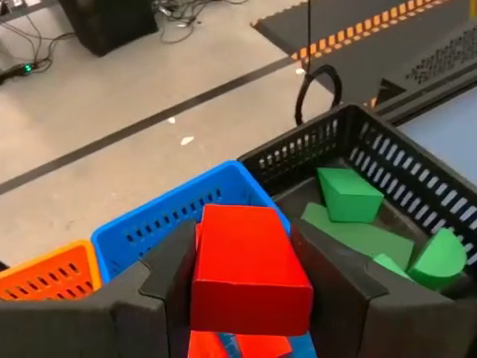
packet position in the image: packet not found
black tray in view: true
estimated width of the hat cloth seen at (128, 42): not visible
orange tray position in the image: (44, 280)
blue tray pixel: (178, 211)
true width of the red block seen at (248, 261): 29 mm
